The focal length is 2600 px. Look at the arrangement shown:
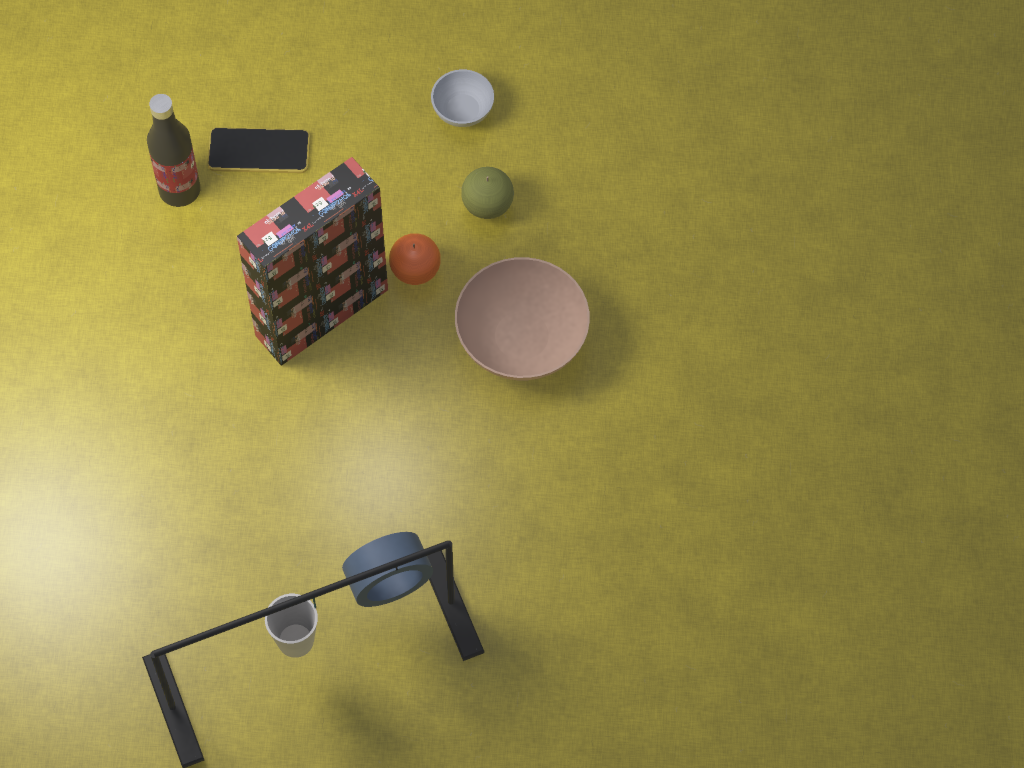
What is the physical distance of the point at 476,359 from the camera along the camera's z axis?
3523 mm

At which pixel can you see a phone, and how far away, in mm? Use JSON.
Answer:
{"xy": [258, 150], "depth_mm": 3722}

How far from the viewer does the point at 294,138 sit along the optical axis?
373.0 centimetres

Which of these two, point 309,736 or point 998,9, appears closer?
point 309,736

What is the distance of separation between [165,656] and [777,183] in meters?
1.097

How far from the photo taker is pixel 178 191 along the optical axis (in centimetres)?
365.2

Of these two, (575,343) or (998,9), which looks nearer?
(575,343)

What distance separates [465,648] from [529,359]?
43.2 cm

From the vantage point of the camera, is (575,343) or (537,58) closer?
(575,343)

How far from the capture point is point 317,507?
3.496 metres

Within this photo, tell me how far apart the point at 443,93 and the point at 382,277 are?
0.330 meters

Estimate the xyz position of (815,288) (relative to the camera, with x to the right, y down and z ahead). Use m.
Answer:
(0.425, -0.134, 3.641)

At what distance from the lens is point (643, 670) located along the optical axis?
340.0cm

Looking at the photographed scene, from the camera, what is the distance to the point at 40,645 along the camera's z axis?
3410 millimetres

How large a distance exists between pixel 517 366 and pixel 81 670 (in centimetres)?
71.9

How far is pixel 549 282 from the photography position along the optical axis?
360.7 cm

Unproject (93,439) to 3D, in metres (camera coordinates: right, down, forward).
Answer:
(-0.569, 0.075, 3.536)

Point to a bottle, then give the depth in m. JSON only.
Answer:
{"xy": [172, 155], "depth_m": 3.565}

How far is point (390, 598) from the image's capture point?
332.9cm
